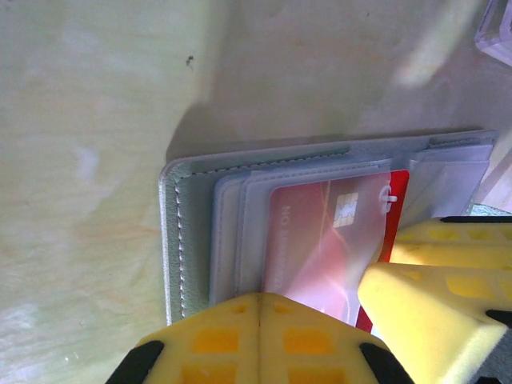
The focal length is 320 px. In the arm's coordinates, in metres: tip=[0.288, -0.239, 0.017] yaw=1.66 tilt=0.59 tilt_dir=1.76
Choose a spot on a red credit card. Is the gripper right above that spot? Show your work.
Red credit card: pixel (326, 224)
Going straight down, the gripper lands at: (259, 290)
Error right in the image ≈ 0.022 m
Error up in the image ≈ 0.017 m
Image right, in the arm's axes = (cos(yaw), sin(yaw)) = (cos(1.66), sin(1.66)) = (-0.089, 0.996)
Image up, in the arm's axes = (-sin(yaw), cos(yaw)) = (-0.996, -0.089)
Move = error right * image right + error up * image up = 0.022 * (-0.089, 0.996) + 0.017 * (-0.996, -0.089) = (-0.019, 0.020) m
New position = tip + move = (0.288, -0.239) + (-0.019, 0.020) = (0.269, -0.219) m
Length of the move = sqrt((-0.019)^2 + 0.020^2) = 0.028 m
Lined up (within 0.02 m)? 0.028 >= 0.02, so no
